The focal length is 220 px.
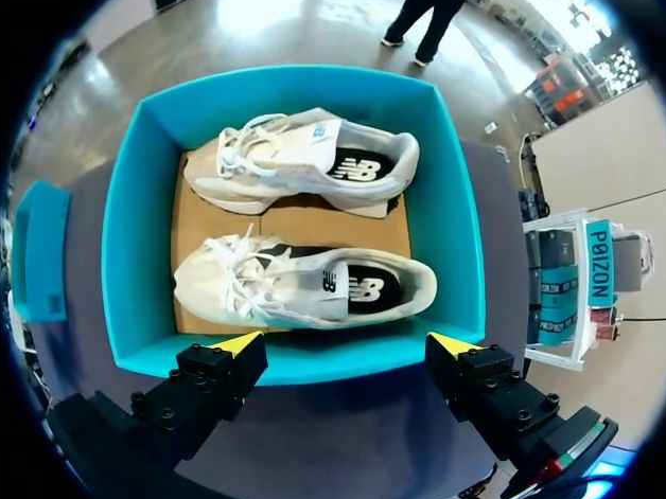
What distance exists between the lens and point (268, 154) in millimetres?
199

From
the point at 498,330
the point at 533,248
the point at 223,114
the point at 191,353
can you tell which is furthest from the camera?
the point at 533,248

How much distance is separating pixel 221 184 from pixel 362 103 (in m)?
0.196

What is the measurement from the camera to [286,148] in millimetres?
195

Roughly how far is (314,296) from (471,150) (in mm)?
434

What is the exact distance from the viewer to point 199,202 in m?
0.278

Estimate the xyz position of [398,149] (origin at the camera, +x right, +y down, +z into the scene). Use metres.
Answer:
(0.072, -0.113, 0.227)

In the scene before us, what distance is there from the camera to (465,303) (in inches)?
7.66

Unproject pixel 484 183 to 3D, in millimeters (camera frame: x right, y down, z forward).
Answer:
(303, -137, 364)

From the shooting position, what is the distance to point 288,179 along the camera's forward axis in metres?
0.205

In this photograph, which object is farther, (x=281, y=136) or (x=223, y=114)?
(x=223, y=114)

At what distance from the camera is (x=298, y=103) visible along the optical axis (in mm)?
231

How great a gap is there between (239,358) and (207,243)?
0.152m

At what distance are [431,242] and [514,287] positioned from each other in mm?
284

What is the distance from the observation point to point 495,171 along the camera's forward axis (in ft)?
1.229

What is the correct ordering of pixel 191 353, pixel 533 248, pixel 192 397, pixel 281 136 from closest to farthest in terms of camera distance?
pixel 192 397 < pixel 191 353 < pixel 281 136 < pixel 533 248

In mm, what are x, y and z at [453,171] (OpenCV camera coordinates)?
(126, -84, 201)

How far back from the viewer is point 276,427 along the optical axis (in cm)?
25.6

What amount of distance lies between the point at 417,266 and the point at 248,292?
0.154m

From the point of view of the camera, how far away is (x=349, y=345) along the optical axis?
20.4 cm

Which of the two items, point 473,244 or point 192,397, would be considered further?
point 473,244

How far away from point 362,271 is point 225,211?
0.201 m

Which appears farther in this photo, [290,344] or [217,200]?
[217,200]
